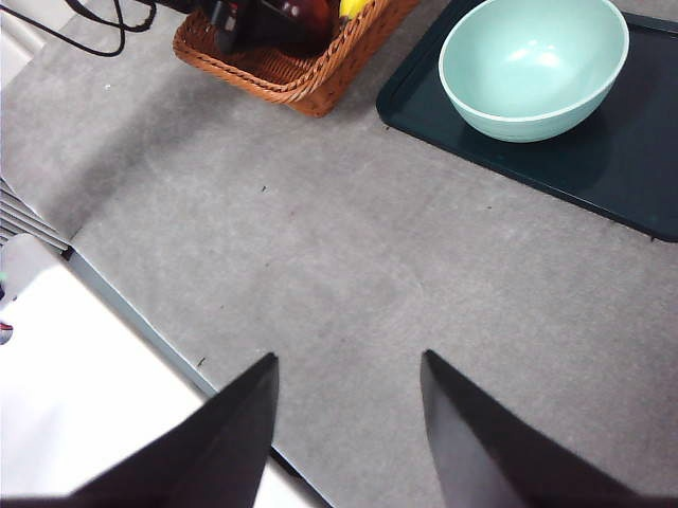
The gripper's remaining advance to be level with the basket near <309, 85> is 294 mm.
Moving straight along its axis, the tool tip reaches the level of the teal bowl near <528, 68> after 299 mm.
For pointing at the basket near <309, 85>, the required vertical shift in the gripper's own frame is up.
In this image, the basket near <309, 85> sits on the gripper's left.
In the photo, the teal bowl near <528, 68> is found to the right of the gripper.
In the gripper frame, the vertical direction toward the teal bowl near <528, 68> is up.
